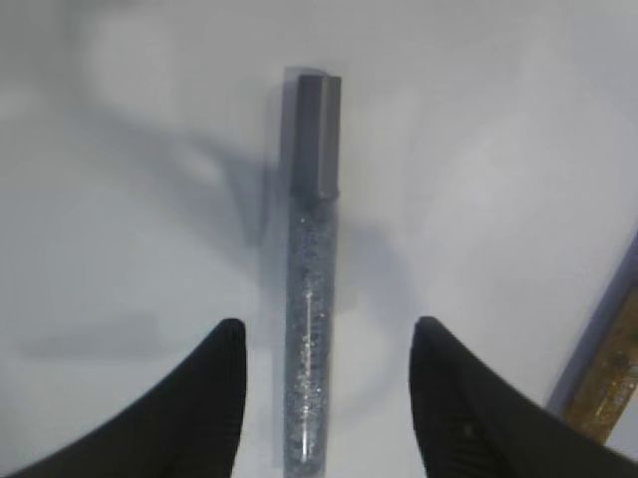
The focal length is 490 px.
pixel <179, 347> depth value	15 cm
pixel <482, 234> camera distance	15 cm
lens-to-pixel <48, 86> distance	13 cm
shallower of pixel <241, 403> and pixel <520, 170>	pixel <241, 403>
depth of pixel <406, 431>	16 cm
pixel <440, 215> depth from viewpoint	15 cm
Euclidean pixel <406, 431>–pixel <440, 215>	7 cm
